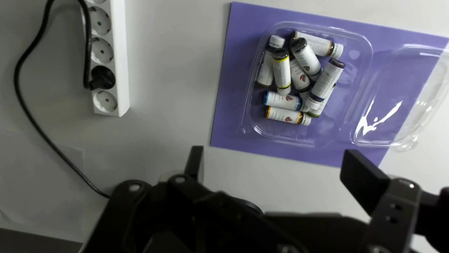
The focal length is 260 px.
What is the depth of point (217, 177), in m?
0.550
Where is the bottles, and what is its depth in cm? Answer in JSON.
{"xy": [282, 100], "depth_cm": 42.0}
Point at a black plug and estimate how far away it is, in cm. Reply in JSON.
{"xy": [104, 77], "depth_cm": 40.3}
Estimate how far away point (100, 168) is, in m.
0.557
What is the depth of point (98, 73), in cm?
40.1
